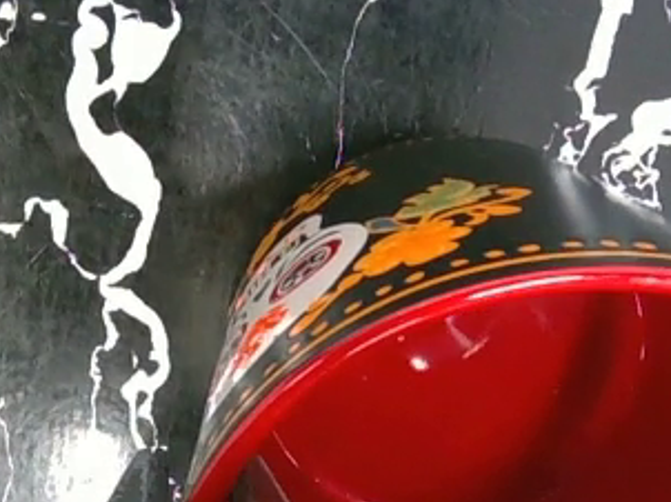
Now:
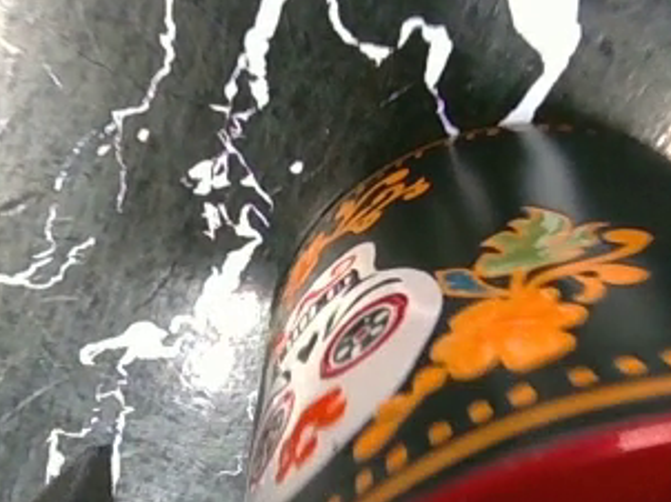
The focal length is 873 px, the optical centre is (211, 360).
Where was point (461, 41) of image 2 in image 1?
[72, 207]
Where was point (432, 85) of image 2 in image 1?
[61, 244]
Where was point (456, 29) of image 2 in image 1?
[66, 200]
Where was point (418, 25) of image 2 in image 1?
[37, 202]
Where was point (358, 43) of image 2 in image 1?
out of view
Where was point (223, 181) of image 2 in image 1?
out of view
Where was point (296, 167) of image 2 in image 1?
out of view
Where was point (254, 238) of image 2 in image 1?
out of view
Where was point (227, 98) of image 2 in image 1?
out of view
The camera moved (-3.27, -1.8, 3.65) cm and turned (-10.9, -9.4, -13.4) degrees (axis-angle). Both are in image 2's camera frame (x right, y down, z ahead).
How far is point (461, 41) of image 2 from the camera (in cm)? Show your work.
Match in image 1: (72, 207)
Lens distortion: small
With the camera's turn undone = (72, 207) rotated by (10.9, 9.4, 13.4) degrees = (273, 18)
Disparity in x = 273 - 461 = -188 px
Pixels from centre = 273 - 211 = 62 px
Depth = (focal length * move right - pixels from centre * move ahead) / disparity = (873 * (-3.27) - 62 * 3.65) / (-188) = (-2854.71 - 226.3) / (-188) = -3081.01 / (-188) = 16.4 cm
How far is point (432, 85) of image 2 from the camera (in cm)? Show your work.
Match in image 1: (61, 244)
Lens distortion: small
With the camera's turn undone = (61, 244) rotated by (10.9, 9.4, 13.4) degrees = (253, 56)
Disparity in x = 253 - 432 = -179 px
Pixels from centre = 253 - 211 = 42 px
Depth = (focal length * move right - pixels from centre * move ahead) / disparity = (873 * (-3.27) - 42 * 3.65) / (-179) = (-2854.71 - 153.3) / (-179) = -3008.01 / (-179) = 16.8 cm
